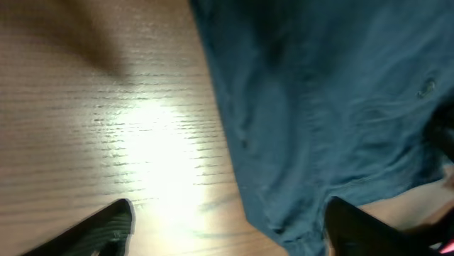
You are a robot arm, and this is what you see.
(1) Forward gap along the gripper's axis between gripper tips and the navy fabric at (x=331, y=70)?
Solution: Around 9.0 centimetres to go.
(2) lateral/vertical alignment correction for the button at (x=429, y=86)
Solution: The offset is 17.8 centimetres to the right and 1.7 centimetres up.
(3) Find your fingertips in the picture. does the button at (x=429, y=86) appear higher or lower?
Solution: In the picture, the button at (x=429, y=86) appears higher than the fingertips.
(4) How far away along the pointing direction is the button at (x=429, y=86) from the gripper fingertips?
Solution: 12.7 centimetres more.
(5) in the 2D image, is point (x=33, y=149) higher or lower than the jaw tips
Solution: Point (x=33, y=149) is higher in the 2D image.
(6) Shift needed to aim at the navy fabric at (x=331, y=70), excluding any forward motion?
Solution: About 7.2 centimetres to the right and 3.8 centimetres up.
